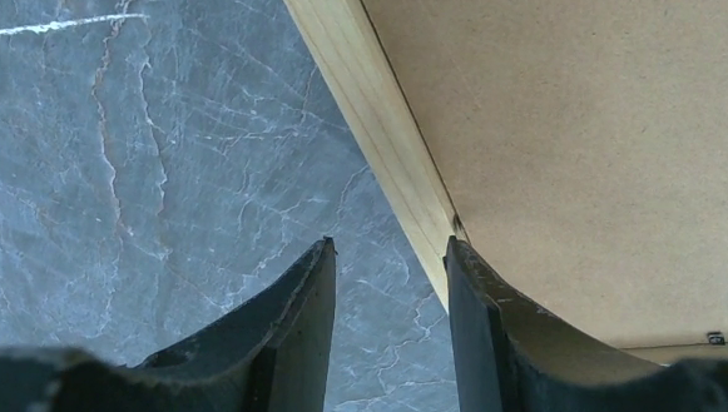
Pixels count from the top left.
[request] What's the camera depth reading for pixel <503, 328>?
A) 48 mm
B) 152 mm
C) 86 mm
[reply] C)
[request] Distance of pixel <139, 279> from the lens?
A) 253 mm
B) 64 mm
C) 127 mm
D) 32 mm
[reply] A)
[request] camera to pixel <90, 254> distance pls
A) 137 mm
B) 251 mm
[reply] B)
